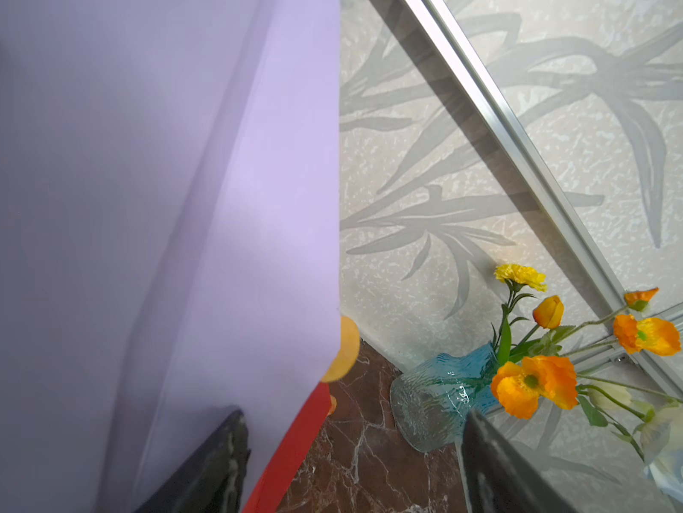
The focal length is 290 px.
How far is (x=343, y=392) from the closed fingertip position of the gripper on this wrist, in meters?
0.380

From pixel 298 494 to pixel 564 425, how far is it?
1.755 ft

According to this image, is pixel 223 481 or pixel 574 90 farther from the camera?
pixel 574 90

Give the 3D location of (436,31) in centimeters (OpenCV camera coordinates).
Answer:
(11.2, -24.6, 33.4)

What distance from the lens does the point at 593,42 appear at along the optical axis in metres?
0.346

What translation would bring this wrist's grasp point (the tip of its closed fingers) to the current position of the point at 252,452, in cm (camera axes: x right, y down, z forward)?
(-3.4, 0.9, 0.2)

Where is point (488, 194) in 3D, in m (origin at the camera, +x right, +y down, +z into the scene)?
(0.236, -0.092, 0.451)

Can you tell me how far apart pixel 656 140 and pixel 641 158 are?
2.5 centimetres

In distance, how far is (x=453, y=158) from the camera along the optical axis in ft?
1.415

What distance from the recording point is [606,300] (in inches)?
18.44

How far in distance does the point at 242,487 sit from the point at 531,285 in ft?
1.596

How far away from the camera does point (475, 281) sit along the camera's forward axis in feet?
1.738

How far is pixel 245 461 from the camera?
0.092 m

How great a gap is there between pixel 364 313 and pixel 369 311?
10 mm

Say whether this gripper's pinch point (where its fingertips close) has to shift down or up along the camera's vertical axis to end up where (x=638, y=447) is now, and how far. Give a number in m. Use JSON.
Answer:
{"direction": "down", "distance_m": 0.129}

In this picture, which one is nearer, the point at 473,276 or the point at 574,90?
the point at 574,90

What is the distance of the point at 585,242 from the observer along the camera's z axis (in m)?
0.419

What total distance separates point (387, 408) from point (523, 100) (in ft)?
1.607

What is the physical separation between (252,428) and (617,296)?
619mm

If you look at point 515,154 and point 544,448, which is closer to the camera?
point 515,154

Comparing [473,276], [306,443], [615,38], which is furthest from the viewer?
[473,276]

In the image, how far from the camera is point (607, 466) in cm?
46.0

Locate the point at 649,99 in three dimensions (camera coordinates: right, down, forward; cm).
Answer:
(40.9, -19.4, 36.5)

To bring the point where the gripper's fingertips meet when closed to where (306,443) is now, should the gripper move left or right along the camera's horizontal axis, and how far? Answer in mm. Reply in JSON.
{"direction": "left", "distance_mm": 43}

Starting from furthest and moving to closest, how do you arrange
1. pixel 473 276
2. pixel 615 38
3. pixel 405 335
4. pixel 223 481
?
pixel 405 335 → pixel 473 276 → pixel 615 38 → pixel 223 481

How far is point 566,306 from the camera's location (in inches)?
20.88

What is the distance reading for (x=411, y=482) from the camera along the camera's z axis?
44.0 cm
